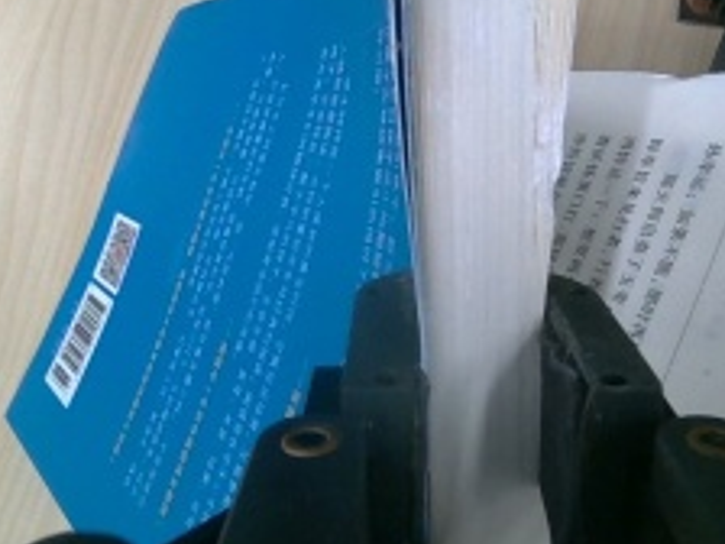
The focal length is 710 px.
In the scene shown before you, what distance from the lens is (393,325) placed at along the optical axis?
95 millimetres

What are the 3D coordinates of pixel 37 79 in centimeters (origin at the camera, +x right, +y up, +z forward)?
(-15.2, 9.0, 33.9)

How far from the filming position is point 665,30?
307 mm

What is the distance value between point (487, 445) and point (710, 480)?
32mm

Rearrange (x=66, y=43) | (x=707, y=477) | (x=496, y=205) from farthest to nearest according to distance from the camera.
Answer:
(x=66, y=43)
(x=496, y=205)
(x=707, y=477)

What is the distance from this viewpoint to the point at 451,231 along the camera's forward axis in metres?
0.088

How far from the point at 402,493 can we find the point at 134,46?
31.0cm

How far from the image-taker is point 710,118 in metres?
0.151

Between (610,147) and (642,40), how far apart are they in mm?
174

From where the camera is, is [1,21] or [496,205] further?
[1,21]

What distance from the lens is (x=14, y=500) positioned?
29.1 centimetres

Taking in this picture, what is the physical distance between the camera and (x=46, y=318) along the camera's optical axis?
309 mm

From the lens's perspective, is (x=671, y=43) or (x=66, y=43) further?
(x=66, y=43)

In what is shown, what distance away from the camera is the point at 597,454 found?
7.6 cm

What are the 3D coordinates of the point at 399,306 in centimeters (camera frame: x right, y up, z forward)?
(0.6, -0.5, 10.3)

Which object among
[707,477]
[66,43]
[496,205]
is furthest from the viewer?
[66,43]

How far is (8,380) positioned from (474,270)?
0.274m

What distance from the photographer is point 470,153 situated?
3.39 inches

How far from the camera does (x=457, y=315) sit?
0.090 metres

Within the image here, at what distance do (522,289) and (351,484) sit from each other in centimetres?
3.7

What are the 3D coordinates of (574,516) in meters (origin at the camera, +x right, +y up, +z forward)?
(0.024, -0.028, 0.078)

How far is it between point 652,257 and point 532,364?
70 millimetres

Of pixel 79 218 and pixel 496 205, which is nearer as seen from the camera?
pixel 496 205
